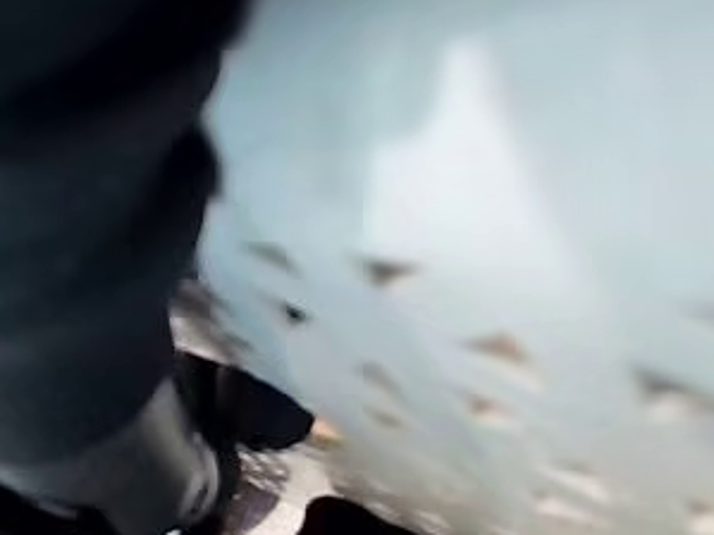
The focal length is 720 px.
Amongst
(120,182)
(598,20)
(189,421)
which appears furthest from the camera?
(189,421)

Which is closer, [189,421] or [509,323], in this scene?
[509,323]

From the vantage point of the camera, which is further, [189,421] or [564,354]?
[189,421]

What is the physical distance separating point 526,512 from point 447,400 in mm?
24

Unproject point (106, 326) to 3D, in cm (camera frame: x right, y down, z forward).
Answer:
(-3.1, 0.7, 8.7)

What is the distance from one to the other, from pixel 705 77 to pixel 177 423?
94 mm

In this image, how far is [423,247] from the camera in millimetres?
83

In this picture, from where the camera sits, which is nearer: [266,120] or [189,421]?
[266,120]

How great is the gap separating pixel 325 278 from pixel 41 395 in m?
0.04

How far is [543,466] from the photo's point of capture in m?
0.10

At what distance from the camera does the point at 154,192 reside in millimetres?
81

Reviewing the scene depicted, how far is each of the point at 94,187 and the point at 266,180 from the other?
2.3cm

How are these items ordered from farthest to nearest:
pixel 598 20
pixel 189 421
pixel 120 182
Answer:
1. pixel 189 421
2. pixel 120 182
3. pixel 598 20

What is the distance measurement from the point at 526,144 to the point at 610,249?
19mm

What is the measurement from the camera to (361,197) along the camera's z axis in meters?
0.08

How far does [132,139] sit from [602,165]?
0.128 ft

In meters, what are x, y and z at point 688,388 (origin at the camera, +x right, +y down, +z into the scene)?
(0.035, 0.013, 0.076)

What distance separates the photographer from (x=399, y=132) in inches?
2.47

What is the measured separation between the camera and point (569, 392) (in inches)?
3.47

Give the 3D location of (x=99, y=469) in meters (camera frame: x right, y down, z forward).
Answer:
(-0.041, 0.032, 0.113)

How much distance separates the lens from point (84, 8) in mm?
48

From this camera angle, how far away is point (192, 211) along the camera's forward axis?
89 mm

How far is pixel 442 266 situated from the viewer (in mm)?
85
